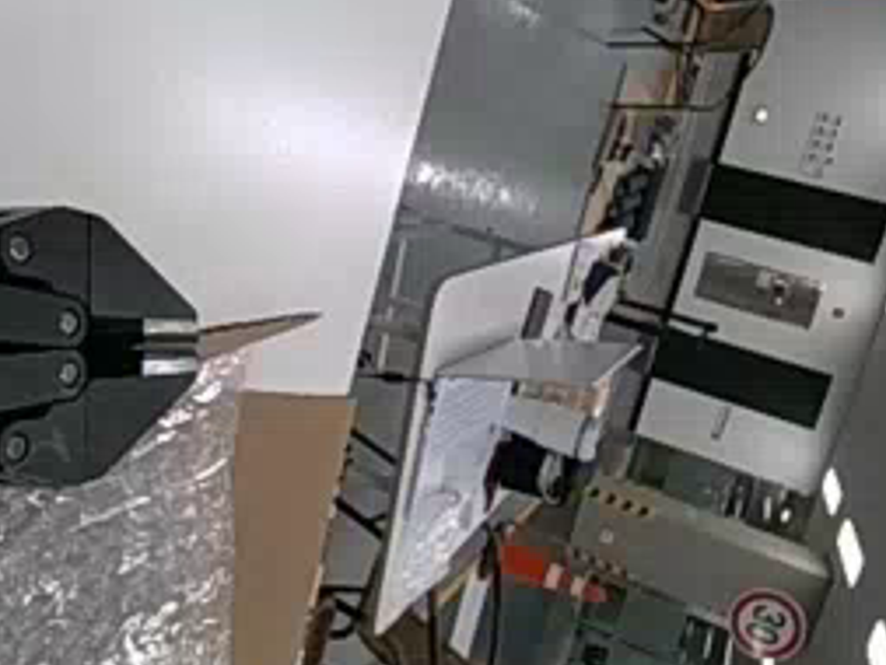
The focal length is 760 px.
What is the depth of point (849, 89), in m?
9.23
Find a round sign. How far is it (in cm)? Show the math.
Location: (772, 624)
Endpoints: (733, 623), (807, 623)
Apparent size = 807 - 733 = 74 px
Actual size: about 43.2 cm
Distance from the camera = focal length * actual size / apparent size = 760 * 43.2 / 74 = 443.7 cm
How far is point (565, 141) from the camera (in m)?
3.76
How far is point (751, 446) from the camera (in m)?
10.12
